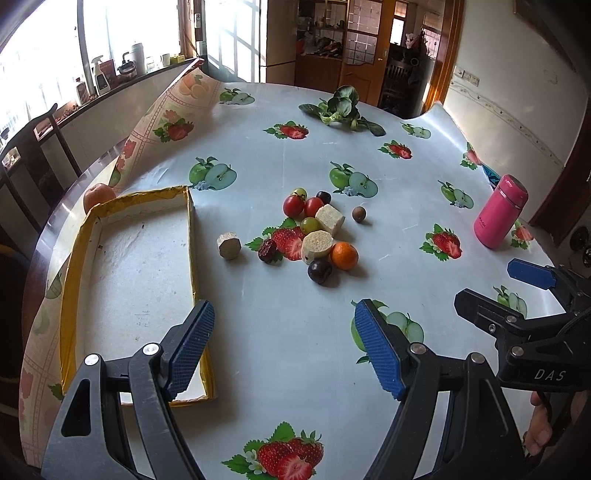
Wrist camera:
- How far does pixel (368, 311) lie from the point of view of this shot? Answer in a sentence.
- That's 10.3 centimetres.
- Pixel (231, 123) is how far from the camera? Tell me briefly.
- Approximately 44.0 centimetres.
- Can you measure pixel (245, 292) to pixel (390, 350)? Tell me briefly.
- Best guess: 20.5 centimetres.
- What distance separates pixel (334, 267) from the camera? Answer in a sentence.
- It's roughly 28.3 centimetres from the lens.
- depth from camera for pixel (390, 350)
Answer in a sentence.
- Its depth is about 7.5 centimetres.
